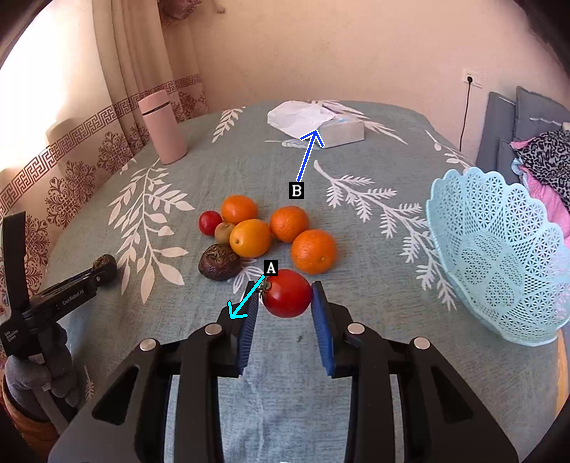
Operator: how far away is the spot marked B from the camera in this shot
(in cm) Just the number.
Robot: 31.7
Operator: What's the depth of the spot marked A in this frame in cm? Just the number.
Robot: 8.8
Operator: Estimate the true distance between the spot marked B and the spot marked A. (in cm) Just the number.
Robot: 31.2
